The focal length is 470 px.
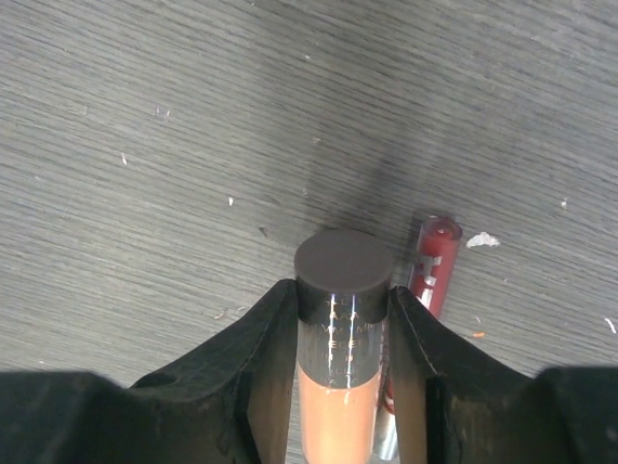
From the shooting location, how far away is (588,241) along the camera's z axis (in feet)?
0.469

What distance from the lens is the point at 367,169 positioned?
140 mm

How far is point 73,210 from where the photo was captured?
0.550 feet

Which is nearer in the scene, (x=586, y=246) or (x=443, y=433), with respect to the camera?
(x=443, y=433)

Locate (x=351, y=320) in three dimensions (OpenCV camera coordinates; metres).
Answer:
(0.012, 0.025, 0.131)

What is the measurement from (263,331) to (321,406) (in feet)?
0.214

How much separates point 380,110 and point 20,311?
0.174 meters

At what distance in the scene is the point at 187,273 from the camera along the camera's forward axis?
0.178 metres

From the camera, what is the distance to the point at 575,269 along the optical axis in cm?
15.0

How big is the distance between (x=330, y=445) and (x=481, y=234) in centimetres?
9.1

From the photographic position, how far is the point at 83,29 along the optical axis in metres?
0.128

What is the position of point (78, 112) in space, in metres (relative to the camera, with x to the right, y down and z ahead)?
(-0.067, -0.035, 0.143)

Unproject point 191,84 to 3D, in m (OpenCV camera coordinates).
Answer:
(-0.032, -0.041, 0.133)

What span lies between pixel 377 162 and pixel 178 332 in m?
0.115

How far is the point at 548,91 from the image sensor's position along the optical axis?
4.63 inches

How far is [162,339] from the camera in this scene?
20.5 cm

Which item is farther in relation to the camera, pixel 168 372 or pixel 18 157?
pixel 18 157

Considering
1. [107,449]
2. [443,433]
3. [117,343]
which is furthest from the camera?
[117,343]

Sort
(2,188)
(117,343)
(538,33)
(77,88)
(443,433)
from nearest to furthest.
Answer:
(443,433) < (538,33) < (77,88) < (2,188) < (117,343)

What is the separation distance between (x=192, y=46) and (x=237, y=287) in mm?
88

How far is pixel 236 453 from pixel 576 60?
4.60 inches

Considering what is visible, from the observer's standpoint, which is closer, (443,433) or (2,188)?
(443,433)

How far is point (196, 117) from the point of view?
139 mm
